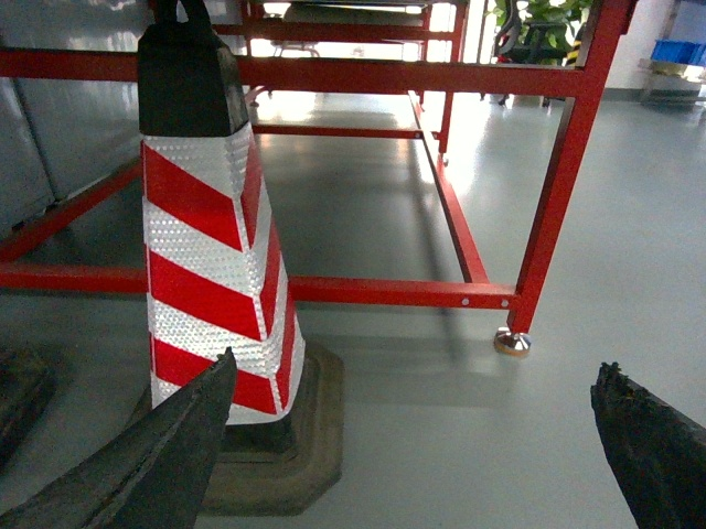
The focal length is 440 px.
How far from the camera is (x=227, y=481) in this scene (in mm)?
643

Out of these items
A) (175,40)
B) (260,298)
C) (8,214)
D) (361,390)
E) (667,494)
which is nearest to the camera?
(667,494)

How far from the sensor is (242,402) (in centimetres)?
62.4

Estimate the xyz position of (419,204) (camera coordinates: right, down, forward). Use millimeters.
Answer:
(213, -253, 1622)

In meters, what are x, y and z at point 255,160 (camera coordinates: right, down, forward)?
(-0.136, -0.145, 0.565)

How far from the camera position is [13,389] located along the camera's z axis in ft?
2.408

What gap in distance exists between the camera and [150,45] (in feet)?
1.467

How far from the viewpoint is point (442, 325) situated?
39.81 inches

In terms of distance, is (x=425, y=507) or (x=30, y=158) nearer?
(x=425, y=507)

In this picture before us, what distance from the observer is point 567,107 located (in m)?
0.697

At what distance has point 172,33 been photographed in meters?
0.449

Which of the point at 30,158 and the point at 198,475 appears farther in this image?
the point at 30,158

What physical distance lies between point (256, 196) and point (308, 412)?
0.380 metres

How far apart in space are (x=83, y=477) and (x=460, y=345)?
0.937 meters

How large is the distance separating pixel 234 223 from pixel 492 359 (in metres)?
0.632

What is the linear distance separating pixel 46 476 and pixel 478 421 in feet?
2.282

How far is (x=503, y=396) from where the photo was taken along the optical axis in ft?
2.759

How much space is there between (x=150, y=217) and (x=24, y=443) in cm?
49.7

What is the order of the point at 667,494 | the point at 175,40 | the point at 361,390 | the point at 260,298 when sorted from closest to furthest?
the point at 667,494 → the point at 175,40 → the point at 260,298 → the point at 361,390

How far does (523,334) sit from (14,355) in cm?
98.3

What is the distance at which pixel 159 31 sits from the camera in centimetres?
44.8

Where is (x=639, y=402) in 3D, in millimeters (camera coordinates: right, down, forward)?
(53, 25, 84)
